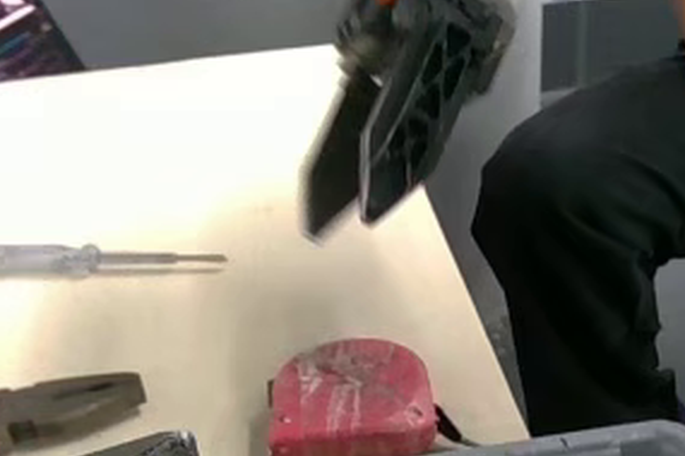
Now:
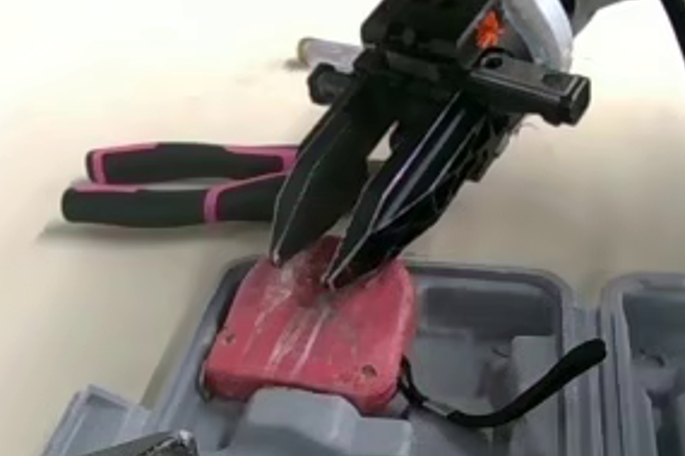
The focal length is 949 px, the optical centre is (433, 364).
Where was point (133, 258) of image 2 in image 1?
out of view
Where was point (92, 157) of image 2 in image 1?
out of view
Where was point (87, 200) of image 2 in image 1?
out of view
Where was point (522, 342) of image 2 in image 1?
out of view
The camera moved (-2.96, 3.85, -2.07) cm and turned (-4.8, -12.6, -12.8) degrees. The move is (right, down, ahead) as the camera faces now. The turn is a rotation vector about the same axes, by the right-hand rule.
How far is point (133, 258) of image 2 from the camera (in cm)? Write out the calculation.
Match in image 1: out of view, so can't triangulate
Depth ~ 34.4 cm
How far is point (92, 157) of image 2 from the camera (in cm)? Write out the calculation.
Match in image 1: out of view, so can't triangulate
Depth ~ 38.4 cm
